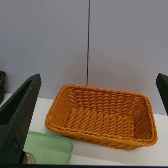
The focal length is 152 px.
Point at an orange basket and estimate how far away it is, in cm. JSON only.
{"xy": [102, 116], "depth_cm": 53.2}
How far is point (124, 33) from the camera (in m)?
0.413
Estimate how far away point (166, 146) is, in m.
0.460
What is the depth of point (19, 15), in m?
0.436
